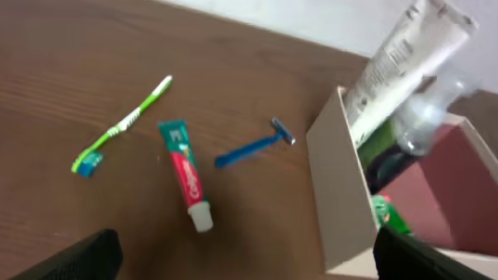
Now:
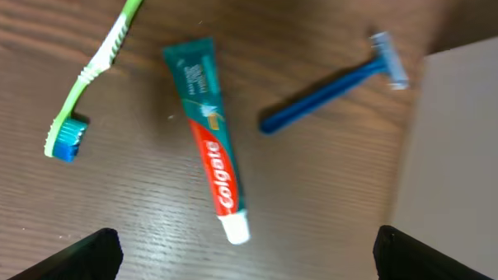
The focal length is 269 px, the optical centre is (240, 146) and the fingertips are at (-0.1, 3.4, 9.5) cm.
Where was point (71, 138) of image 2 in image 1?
[91, 162]
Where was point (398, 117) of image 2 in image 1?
[301, 163]
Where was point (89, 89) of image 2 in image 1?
[110, 140]
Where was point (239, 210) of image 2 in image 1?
[204, 201]
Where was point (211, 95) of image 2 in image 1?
[185, 141]
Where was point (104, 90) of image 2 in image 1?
[119, 143]
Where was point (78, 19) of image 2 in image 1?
[113, 110]
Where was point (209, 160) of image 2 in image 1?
[184, 170]
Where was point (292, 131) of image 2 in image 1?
[235, 168]
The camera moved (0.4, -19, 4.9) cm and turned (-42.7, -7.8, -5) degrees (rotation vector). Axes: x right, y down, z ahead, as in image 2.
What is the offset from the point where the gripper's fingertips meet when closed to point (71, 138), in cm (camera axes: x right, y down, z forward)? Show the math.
Match in image 1: (91, 162)
Lens distortion: small
Without the rotation = (91, 162) rotated by (42.7, 7.8, 5) degrees = (110, -83)
Shift in y = -83 - 138 = -221 px
Pixels from centre = -83 - 146 = -229 px
Depth = (focal length * move down - pixels from centre * move ahead) / shift = (269 * (-19) - (-229) * 4.9) / (-221) = (-5111 - (-1122.1)) / (-221) = -3988.9 / (-221) = 18.0 cm
Right of the camera = (x - centre x) * depth / focal length = (71 - 240) * 18.0 / 269 = -11.3 cm
Down from the camera = (y - centre y) * depth / focal length = (138 - 146) * 18.0 / 269 = -0.5 cm
From the fingertips = (right, down, depth) - fingertips = (-11.3, -0.5, 18.0) - (-0.1, 3.4, 9.5) = (-11.2, -3.9, 8.5) cm
Is that point where the fingertips would close? no
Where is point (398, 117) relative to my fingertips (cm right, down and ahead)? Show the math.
Match in image 1: (301, 163)
Lens distortion: small
Without the rotation = (301, 163) rotated by (42.7, 7.8, 5) degrees = (375, -68)
Shift in y = -68 - 117 = -185 px
Pixels from centre = -68 - 146 = -214 px
Depth = (focal length * move down - pixels from centre * move ahead) / shift = (269 * (-19) - (-214) * 4.9) / (-185) = (-5111 - (-1048.6)) / (-185) = -4062.4 / (-185) = 22.0 cm
Right of the camera = (x - centre x) * depth / focal length = (398 - 240) * 22.0 / 269 = 12.9 cm
Down from the camera = (y - centre y) * depth / focal length = (117 - 146) * 22.0 / 269 = -2.4 cm
From the fingertips = (right, down, depth) - fingertips = (12.9, -2.4, 22.0) - (-0.1, 3.4, 9.5) = (13.0, -5.8, 12.5) cm
Is that point where the fingertips would close? no
